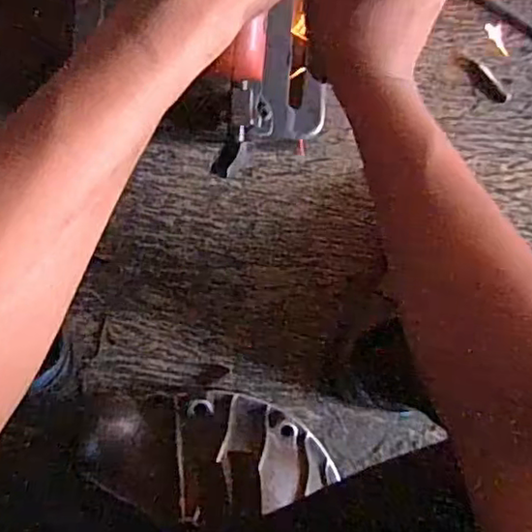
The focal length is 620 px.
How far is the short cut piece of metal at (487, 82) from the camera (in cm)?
71.6
